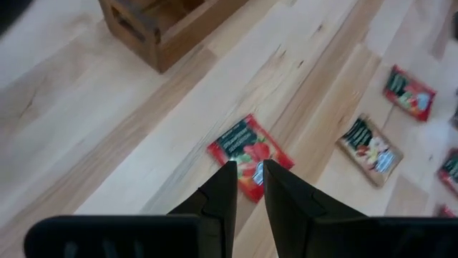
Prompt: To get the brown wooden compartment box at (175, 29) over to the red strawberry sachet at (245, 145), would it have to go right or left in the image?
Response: Right.

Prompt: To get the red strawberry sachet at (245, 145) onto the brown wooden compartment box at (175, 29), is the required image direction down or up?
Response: Up.

